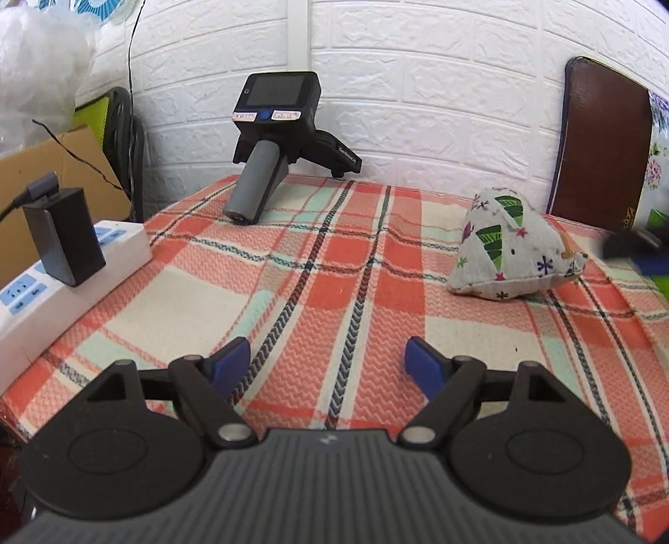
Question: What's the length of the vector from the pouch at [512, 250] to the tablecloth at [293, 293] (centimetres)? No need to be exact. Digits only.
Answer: 15

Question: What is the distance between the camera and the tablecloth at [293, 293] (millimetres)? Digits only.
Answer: 203

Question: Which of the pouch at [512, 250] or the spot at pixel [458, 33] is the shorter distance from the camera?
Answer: pouch at [512, 250]

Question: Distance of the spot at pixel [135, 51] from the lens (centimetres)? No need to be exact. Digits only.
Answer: 38

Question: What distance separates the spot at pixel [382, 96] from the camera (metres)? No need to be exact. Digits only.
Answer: 0.37

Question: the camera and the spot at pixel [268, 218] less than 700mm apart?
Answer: yes

